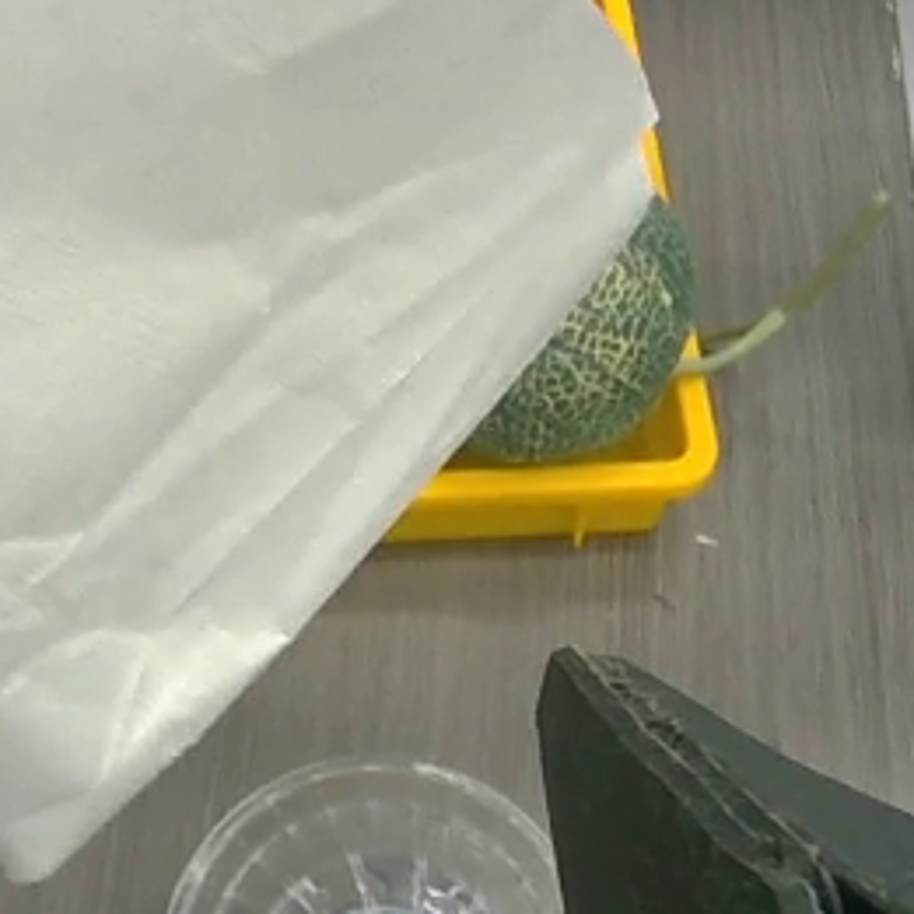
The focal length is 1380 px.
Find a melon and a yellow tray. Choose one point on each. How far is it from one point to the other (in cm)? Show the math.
Melon: at (593, 383), depth ≈ 47.7 cm
Yellow tray: at (625, 488), depth ≈ 51.5 cm
Difference across the image ≈ 4.1 cm
Depth difference = 51.5 − 47.7 = 3.8 cm
Straight-line distance = √(difference across the image² + depth difference²) = √(4.1² + 3.8²) = 5.6 cm
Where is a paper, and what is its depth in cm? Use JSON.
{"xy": [225, 155], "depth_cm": 11.7}
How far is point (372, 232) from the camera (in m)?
0.127
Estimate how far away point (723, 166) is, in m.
0.677
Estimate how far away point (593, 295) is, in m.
0.466
